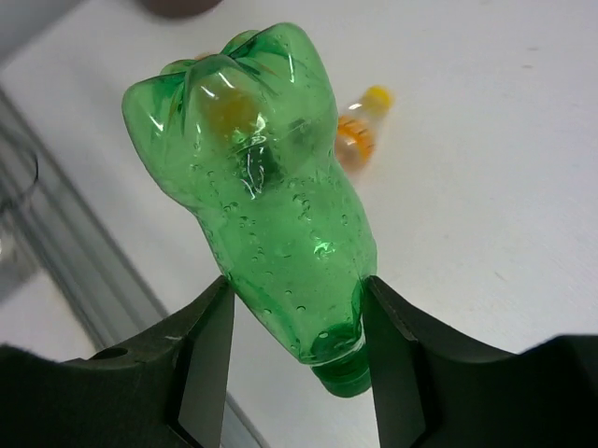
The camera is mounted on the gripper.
closest to lens, the surface at [417, 294] or the surface at [113, 112] = the surface at [417, 294]
direct distance the surface at [113, 112]–the surface at [452, 213] = 44.9 centimetres
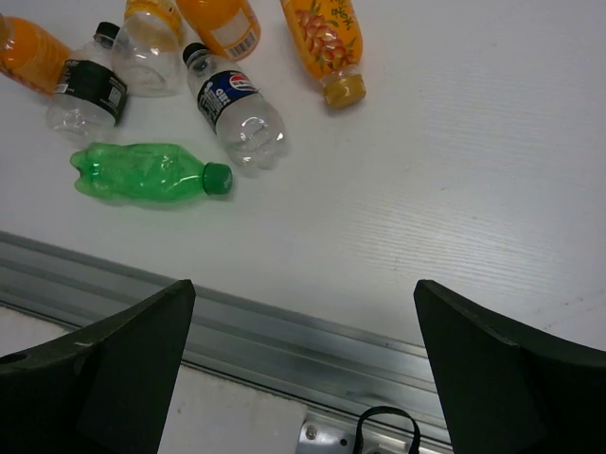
direct distance the surface at [510, 183]–the surface at [325, 32] = 21.3 centimetres
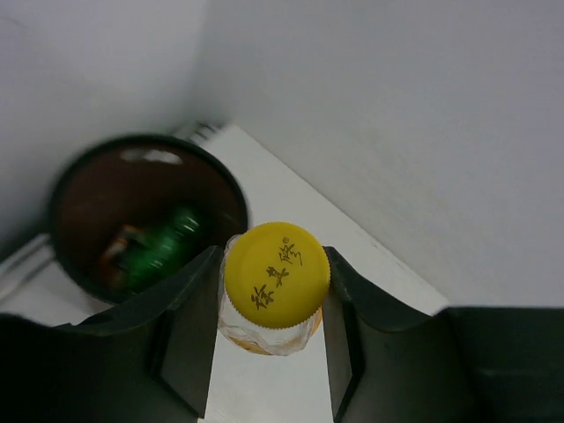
direct distance the surface at [304, 287]–the surface at [193, 115] = 77.9 centimetres
